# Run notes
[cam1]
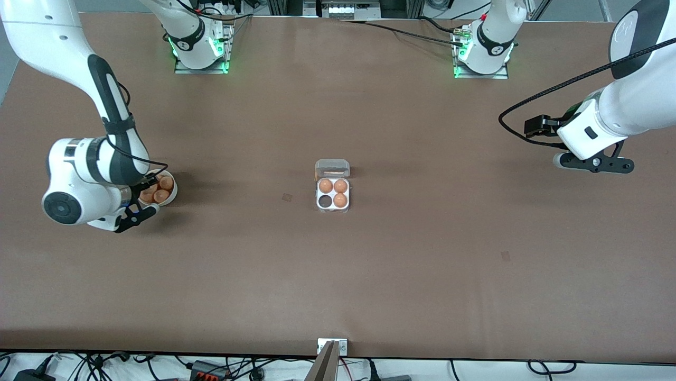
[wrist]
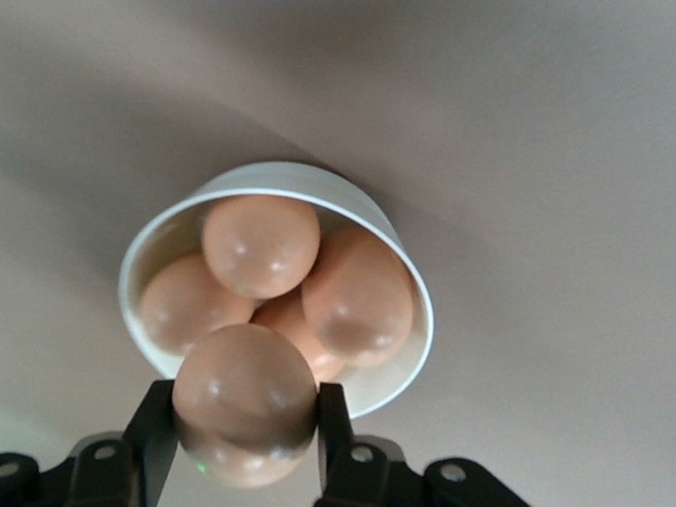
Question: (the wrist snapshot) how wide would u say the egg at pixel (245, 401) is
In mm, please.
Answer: ~39mm.

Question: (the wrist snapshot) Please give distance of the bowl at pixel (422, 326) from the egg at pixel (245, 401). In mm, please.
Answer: ~79mm.

